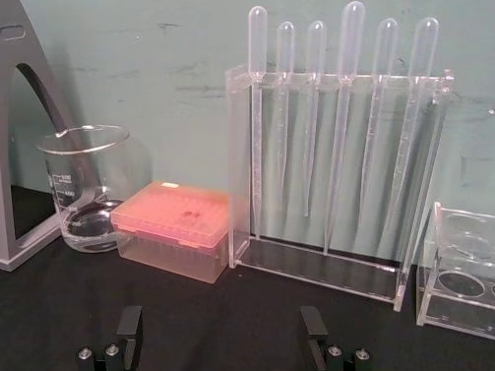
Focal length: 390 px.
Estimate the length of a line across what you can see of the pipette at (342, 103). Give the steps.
Physical size ≈ 22.9 cm
Edge pixels: (326, 252), (354, 1)
Size in pixels = √((354 - 326)² + (252 - 1)²) = 253 px
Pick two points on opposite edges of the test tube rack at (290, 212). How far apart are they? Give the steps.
Physical size ≈ 23.8 cm
Edge pixels: (297, 278), (356, 2)
Size in pixels = √((356 - 297)² + (278 - 2)²) = 282 px
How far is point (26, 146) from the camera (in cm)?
53.7
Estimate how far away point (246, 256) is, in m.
0.394
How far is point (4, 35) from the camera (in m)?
0.351
